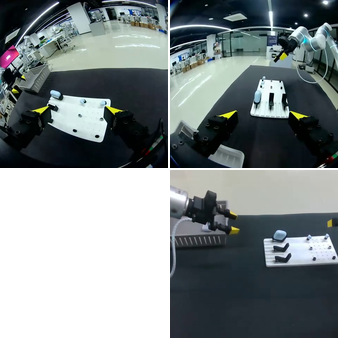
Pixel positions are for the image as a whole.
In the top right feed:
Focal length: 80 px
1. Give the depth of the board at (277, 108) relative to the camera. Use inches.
approx. 11.3 in
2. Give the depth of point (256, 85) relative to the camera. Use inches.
approx. 18.9 in
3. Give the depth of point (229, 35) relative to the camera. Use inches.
approx. 171.1 in
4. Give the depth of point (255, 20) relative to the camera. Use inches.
approx. 116.2 in
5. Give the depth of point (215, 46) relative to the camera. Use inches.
approx. 163.6 in
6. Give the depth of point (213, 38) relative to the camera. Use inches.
approx. 153.6 in
